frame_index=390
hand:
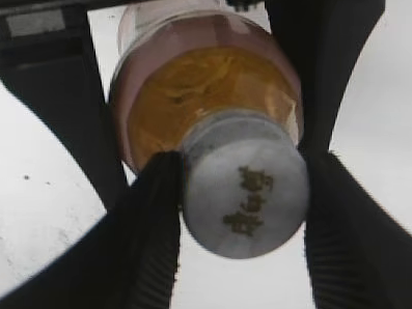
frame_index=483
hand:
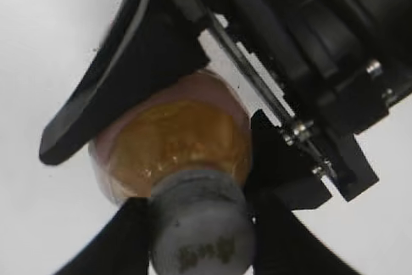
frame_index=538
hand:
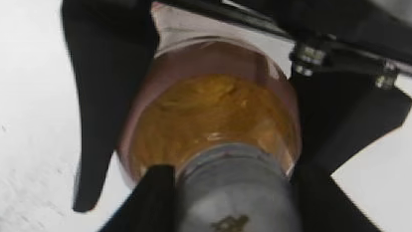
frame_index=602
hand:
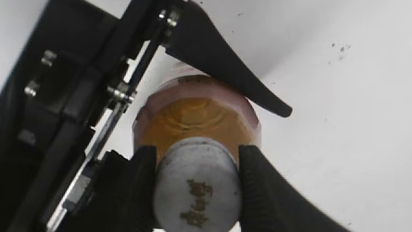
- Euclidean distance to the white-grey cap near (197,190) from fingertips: 0.020 m.
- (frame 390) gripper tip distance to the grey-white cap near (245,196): 0.017 m.
